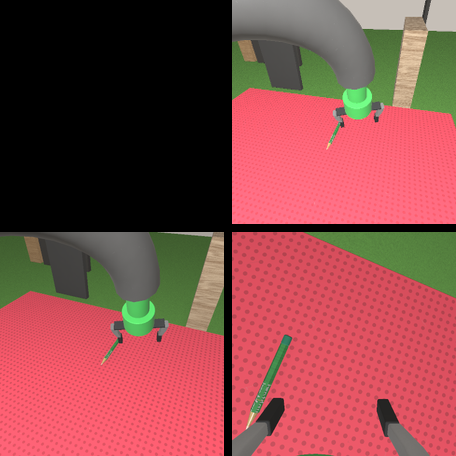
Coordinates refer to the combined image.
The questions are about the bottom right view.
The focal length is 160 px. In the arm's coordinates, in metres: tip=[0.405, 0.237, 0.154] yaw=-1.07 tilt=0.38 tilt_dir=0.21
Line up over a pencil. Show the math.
Pencil: pixel (269, 379)
Spot straight below the gripper: (328, 392)
Error right in the picture ≈ -0.070 m
Error up in the picture ≈ 0.018 m
Picture right, in the arm's axes = (cos(yaw), sin(yaw)) = (cos(-1.07), sin(-1.07)) = (0.480, -0.877)
Picture up, in the arm's axes = (-sin(yaw), cos(yaw)) = (0.877, 0.480)
Move = error right · picture right + error up · picture up = -0.070 · (0.480, -0.877) + 0.018 · (0.877, 0.480) = (-0.018, 0.070) m
Target = tip + move = (0.405, 0.237) + (-0.018, 0.070) = (0.387, 0.307) m
Length of the move = √((-0.018)² + 0.070²) = 0.072 m
Lined up to begin with (within 0.02 m)? 0.072 ≥ 0.02, so no
